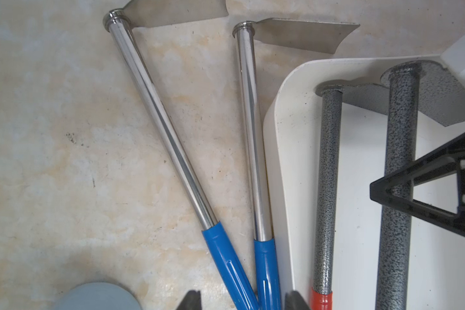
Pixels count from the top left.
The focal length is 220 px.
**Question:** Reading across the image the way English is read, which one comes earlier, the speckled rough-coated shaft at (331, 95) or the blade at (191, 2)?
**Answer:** the blade

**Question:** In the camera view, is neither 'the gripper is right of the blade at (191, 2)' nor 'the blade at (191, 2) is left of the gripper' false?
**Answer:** yes

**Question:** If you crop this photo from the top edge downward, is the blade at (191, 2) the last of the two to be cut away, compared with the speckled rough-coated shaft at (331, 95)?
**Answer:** no

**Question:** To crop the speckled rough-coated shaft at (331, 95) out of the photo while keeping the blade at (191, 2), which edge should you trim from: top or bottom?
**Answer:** bottom

